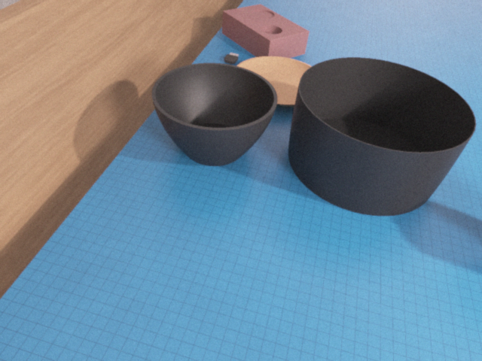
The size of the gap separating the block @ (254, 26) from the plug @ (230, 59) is 1in.
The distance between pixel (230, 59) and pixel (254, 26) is 3in.
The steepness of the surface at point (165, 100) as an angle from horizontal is 72°.
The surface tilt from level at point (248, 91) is 73°.
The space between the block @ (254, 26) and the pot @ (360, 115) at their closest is 6in.
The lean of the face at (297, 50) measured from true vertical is 0°.
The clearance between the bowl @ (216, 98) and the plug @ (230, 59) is 6in.
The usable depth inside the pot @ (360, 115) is 3in.
